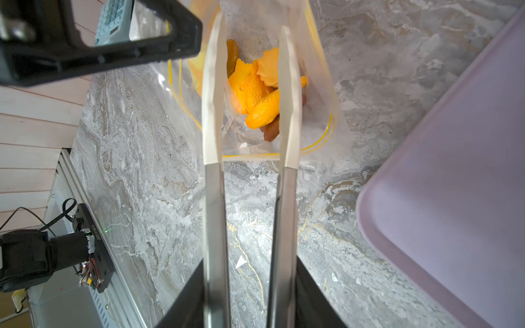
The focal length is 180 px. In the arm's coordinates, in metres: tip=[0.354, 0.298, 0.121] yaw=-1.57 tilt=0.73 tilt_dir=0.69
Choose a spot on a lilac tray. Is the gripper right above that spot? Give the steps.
Lilac tray: at (442, 201)
Going straight down, the gripper lands at: (309, 224)
Error right in the picture ≈ 0.098 m
Error up in the picture ≈ 0.028 m
Picture right, in the arm's axes = (cos(yaw), sin(yaw)) = (cos(-1.57), sin(-1.57)) = (0.001, -1.000)
Picture up, in the arm's axes = (-sin(yaw), cos(yaw)) = (1.000, 0.001)
Move = error right · picture right + error up · picture up = 0.098 · (0.001, -1.000) + 0.028 · (1.000, 0.001) = (0.028, -0.098) m
Target = tip + move = (0.354, 0.298) + (0.028, -0.098) = (0.382, 0.200) m
Length of the move = √(0.028² + (-0.098)²) = 0.102 m
Lined up (within 0.02 m)? 0.102 ≥ 0.02, so no
